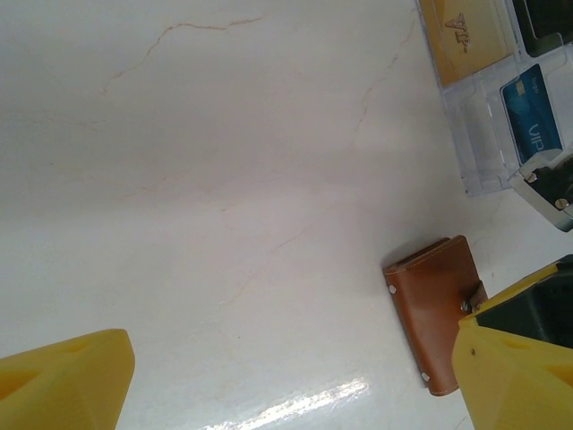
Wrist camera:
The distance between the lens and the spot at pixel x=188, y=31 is 24 cm.
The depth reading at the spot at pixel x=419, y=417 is 27 cm.
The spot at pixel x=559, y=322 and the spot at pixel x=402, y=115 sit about 19 cm from each other.
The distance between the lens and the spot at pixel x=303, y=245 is 26 cm.
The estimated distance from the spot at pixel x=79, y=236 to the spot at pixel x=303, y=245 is 14 cm.
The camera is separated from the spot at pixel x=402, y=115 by 30 cm.
